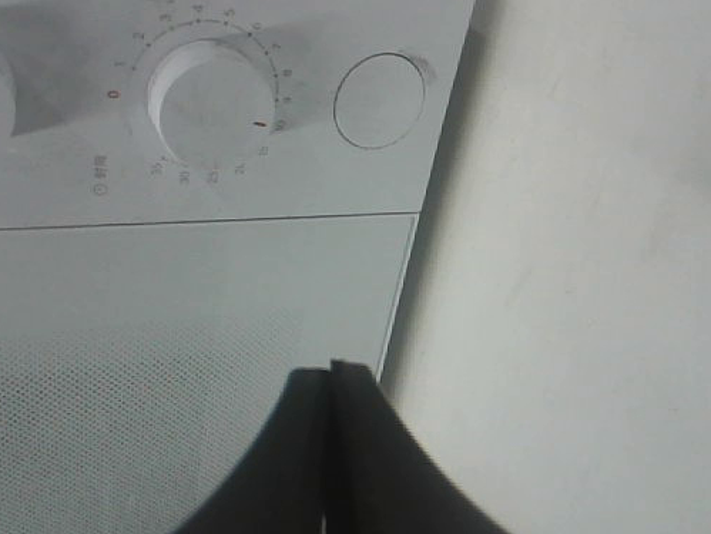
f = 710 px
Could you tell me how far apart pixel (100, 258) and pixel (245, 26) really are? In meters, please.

Approx. 0.093 m

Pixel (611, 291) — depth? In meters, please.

Approx. 0.215 m

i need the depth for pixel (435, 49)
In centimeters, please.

Approx. 25.1 cm

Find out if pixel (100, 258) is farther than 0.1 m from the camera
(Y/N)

Y

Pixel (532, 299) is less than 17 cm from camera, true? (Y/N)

N

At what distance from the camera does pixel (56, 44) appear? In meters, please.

Approx. 0.200 m

